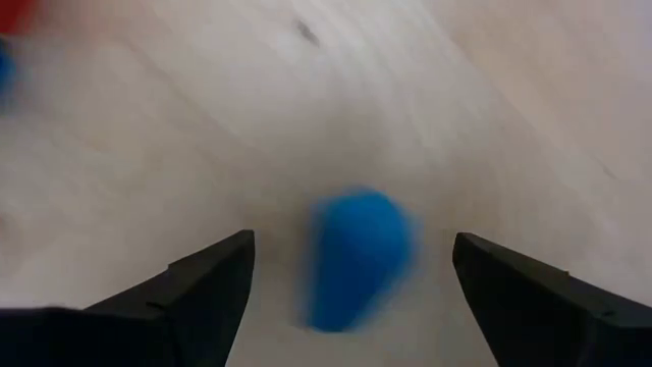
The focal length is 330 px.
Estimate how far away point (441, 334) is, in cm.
14.3
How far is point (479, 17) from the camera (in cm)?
12.3
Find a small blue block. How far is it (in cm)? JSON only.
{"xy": [359, 258], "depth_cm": 13.5}
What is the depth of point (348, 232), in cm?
13.3
